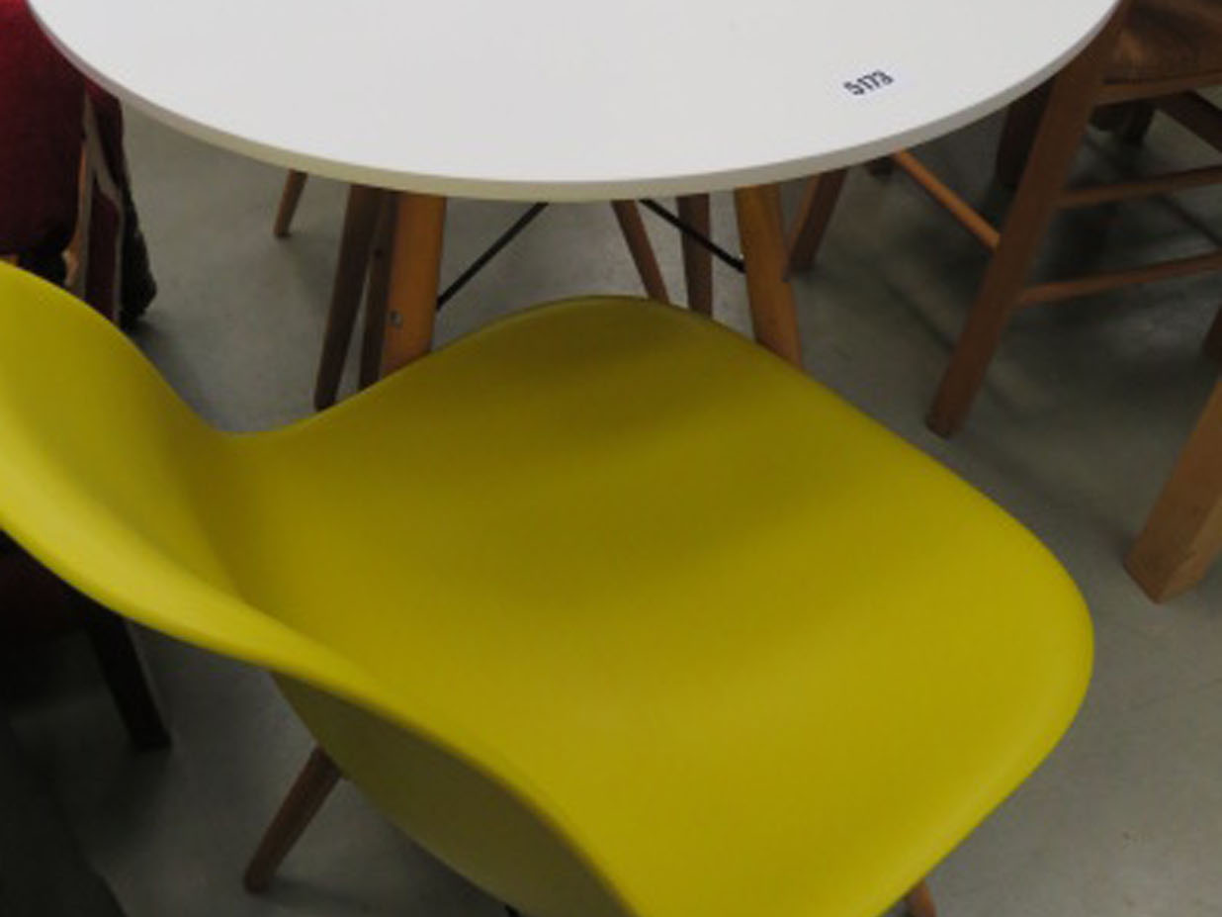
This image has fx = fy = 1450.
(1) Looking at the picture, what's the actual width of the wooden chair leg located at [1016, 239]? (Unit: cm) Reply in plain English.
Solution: The width across the wooden chair leg located at [1016, 239] works out to 3.6 centimetres.
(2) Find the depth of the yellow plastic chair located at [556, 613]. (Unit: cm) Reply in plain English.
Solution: Relative to the camera, the yellow plastic chair located at [556, 613] sits at a depth of 82.5 centimetres.
